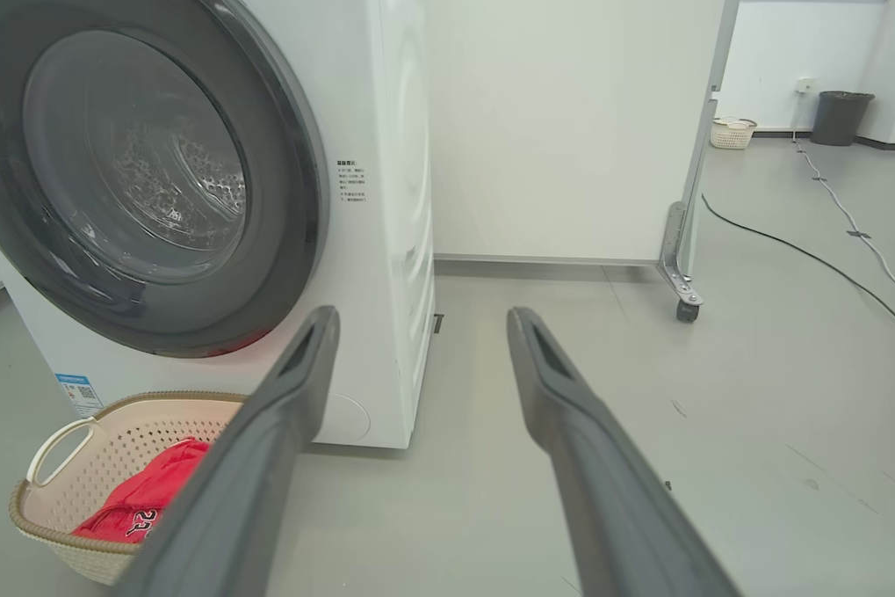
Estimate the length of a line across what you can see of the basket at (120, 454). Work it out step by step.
Physical size ~ 22.5 cm
Edges: (53, 548), (165, 393)
Size in the image = sqrt((165 - 53)**2 + (548 - 393)**2) = 191 px
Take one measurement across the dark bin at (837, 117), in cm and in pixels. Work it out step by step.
Physical size ~ 21.6 cm
Edges: (816, 113), (860, 122)
Size in the image = sqrt((860 - 816)**2 + (122 - 113)**2) = 45 px
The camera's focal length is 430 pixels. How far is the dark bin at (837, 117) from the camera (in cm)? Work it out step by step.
Distance = focal length * physical size / size in the image = 430 * 21.6 / 45 = 206.4 cm
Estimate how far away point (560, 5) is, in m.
0.800
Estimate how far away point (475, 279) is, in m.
1.181
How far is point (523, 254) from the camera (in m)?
1.103
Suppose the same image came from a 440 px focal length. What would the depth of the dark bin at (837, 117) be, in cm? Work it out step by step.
Distance = focal length * physical size / size in the image = 440 * 21.6 / 45 = 211.2 cm
